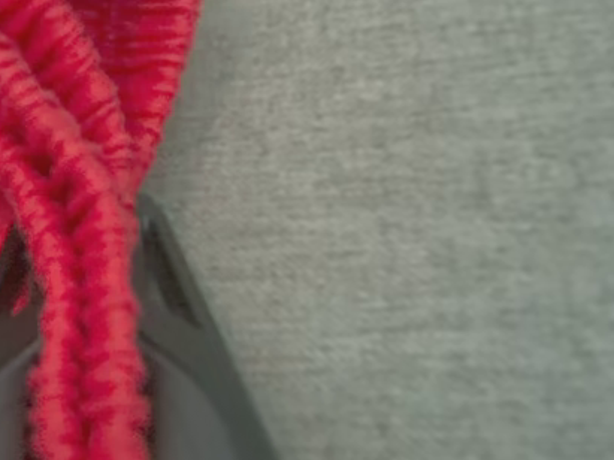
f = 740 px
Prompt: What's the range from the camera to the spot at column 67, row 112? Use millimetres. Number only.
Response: 88

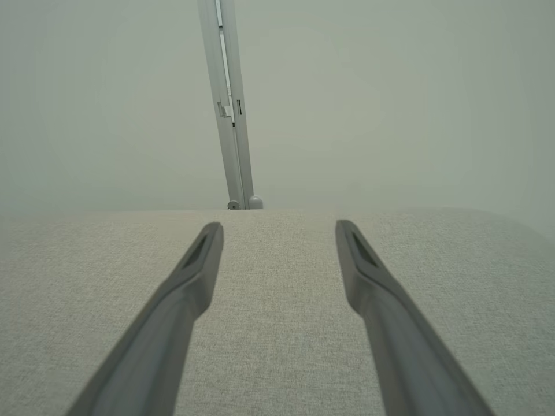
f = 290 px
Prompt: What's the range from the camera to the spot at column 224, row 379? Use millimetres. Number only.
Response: 214

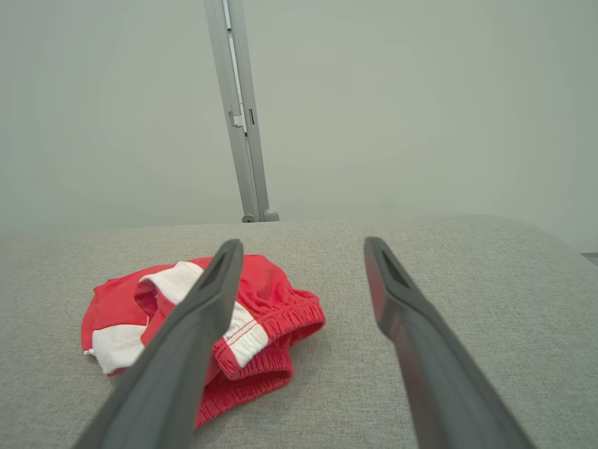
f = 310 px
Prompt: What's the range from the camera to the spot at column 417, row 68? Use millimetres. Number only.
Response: 657

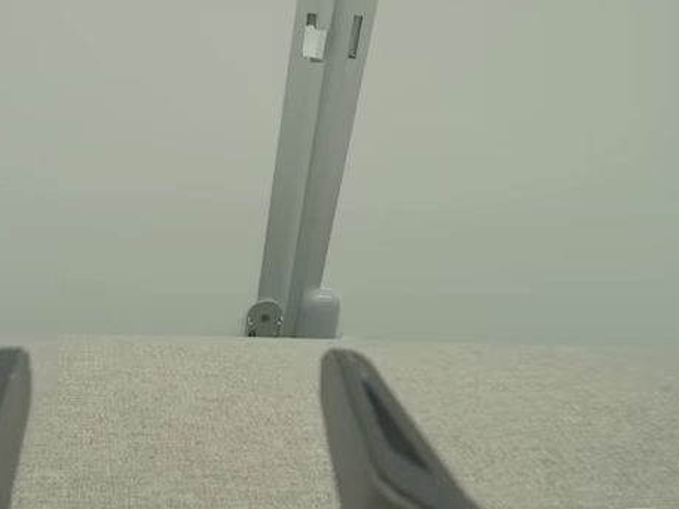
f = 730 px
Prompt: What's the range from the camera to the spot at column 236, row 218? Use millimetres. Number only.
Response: 682

